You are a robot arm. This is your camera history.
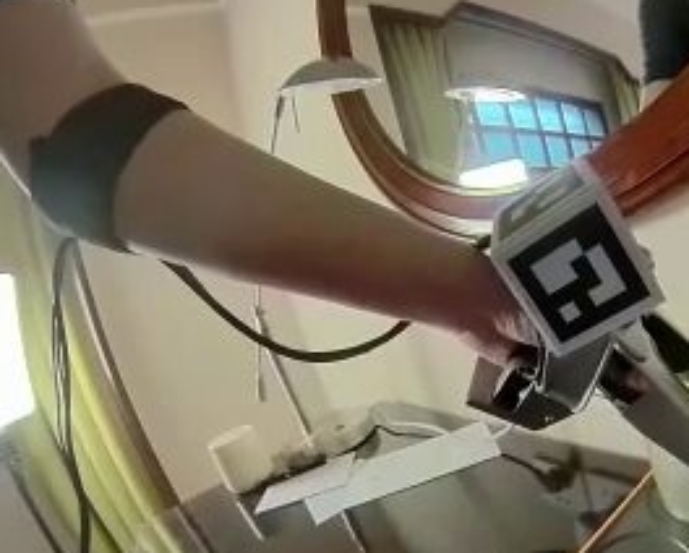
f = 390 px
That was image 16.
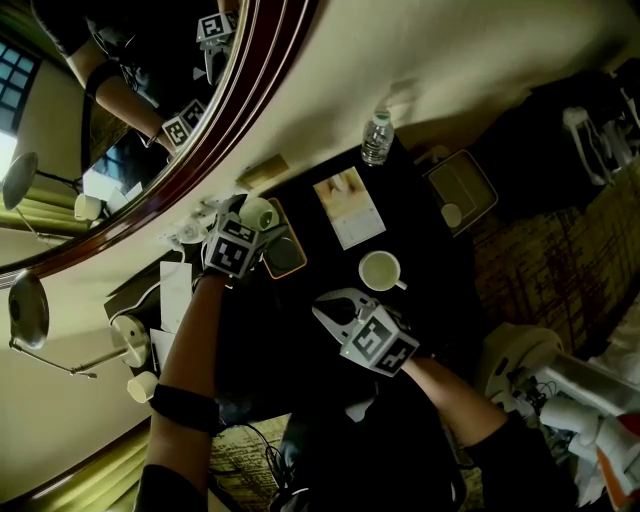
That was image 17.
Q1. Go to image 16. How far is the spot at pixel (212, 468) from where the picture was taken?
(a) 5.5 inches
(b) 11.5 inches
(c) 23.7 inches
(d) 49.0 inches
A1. d

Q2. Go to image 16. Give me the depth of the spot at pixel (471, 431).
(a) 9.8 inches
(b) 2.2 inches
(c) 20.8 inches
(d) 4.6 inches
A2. c

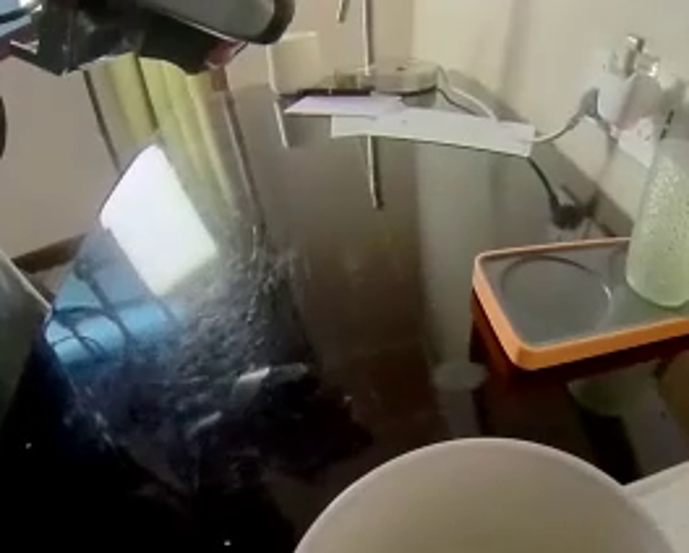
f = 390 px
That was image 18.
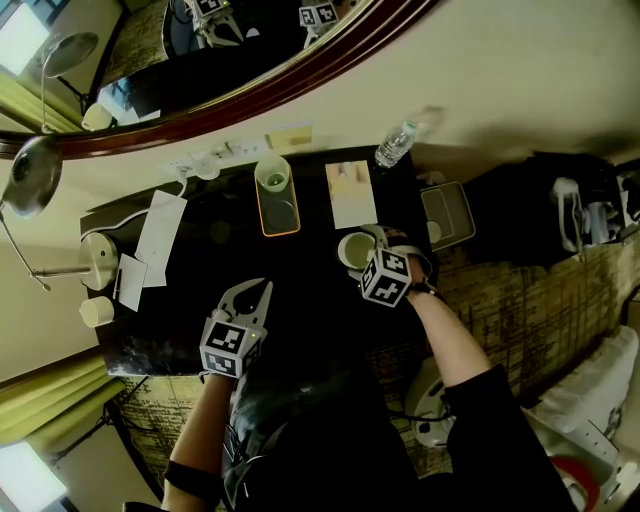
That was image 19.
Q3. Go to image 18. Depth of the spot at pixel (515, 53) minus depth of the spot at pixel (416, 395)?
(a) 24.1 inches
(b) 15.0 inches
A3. b

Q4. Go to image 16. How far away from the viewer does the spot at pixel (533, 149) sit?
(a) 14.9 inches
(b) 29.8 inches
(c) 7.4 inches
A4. a

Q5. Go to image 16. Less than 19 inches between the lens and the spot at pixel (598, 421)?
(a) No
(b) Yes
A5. b

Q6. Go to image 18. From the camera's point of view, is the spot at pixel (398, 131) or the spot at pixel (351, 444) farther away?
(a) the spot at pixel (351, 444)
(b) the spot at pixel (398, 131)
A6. b

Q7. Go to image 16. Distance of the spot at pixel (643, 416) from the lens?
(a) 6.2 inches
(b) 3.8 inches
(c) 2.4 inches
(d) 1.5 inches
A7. a

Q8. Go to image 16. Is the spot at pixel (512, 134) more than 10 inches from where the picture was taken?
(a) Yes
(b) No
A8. a

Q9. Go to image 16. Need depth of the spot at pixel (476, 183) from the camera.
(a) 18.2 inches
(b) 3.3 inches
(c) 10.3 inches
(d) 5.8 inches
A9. a

